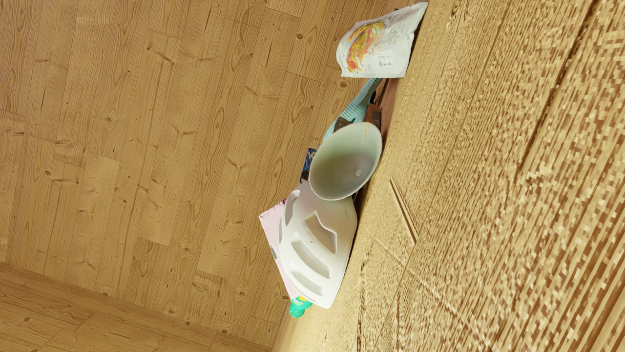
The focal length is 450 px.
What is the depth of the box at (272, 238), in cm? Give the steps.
Edges: (275, 204), (291, 299)
True size ≈ 23.7 cm
Size in the image = sqrt((291 - 275)^2 + (299 - 204)^2) = 96 px
Distance from the camera = focal length * true size / size in the image = 450 * 23.7 / 96 = 111.1 cm
